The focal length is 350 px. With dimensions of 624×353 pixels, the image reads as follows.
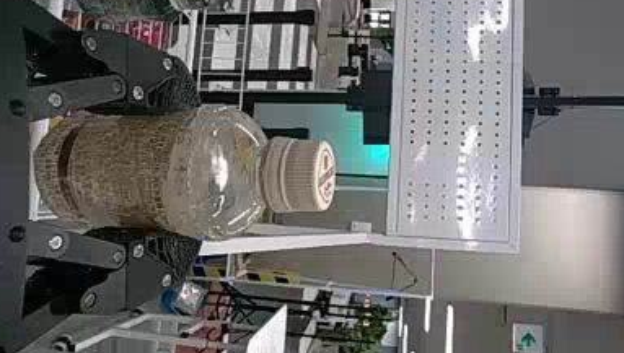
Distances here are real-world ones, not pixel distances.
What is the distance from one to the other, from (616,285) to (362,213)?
1.43 m

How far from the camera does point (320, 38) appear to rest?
20.795 feet

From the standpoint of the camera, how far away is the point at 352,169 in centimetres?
220.9

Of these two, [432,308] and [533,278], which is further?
[432,308]

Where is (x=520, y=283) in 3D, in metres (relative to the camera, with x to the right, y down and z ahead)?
(1.183, 0.610, 1.962)

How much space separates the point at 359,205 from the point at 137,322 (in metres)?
1.31

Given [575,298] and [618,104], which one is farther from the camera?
[575,298]

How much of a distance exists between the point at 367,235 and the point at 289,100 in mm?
1096

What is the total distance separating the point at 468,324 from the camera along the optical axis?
2.92 metres

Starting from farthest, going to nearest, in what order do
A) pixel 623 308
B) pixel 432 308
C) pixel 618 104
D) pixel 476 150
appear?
pixel 432 308, pixel 623 308, pixel 618 104, pixel 476 150

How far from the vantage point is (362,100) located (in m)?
1.45

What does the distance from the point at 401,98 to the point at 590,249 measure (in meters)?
2.05

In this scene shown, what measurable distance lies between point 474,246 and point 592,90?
2589mm

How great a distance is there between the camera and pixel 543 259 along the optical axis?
195.0 cm

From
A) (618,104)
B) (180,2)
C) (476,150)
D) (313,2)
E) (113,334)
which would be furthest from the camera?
(313,2)

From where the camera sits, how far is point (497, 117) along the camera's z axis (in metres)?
0.51

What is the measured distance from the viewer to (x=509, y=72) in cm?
51.9

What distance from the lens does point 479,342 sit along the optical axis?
2.88m

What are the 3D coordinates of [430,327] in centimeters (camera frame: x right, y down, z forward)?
(101.8, 129.5, 300.0)

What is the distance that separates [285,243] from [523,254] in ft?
6.65

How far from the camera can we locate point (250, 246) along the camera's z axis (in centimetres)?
36.9

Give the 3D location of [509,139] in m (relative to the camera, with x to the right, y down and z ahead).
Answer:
(0.291, -0.055, 0.509)

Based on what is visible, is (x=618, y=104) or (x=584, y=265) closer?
(x=618, y=104)
